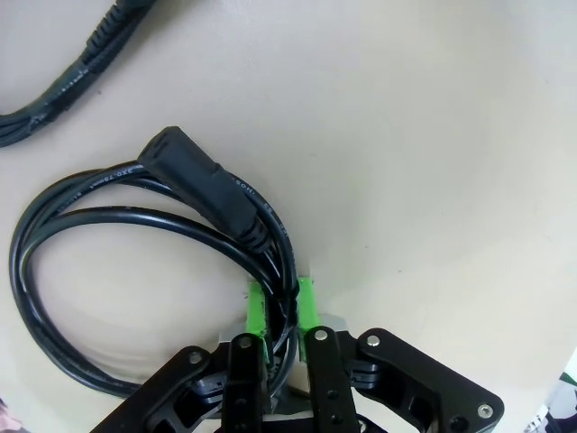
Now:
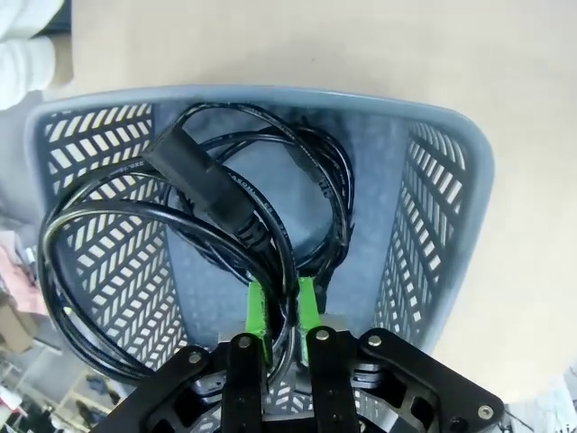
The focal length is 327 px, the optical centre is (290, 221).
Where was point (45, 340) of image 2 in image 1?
out of view
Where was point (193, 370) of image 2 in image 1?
on the gripper
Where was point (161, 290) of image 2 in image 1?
out of view
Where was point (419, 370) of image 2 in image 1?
on the gripper
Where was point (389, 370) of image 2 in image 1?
on the gripper
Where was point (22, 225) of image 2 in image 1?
out of view
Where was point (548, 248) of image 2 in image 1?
out of view
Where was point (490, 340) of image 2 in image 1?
out of view
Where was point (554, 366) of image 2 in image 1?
out of view
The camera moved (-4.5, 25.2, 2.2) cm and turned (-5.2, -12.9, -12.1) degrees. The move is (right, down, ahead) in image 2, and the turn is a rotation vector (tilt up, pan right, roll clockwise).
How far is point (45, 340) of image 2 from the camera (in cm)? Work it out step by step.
Match in image 1: out of view, so can't triangulate
Estimated depth ≈ 236.6 cm
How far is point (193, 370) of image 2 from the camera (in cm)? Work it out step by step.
Match in image 1: it moves with the camera, so can't triangulate
Estimated depth ≈ 9.2 cm
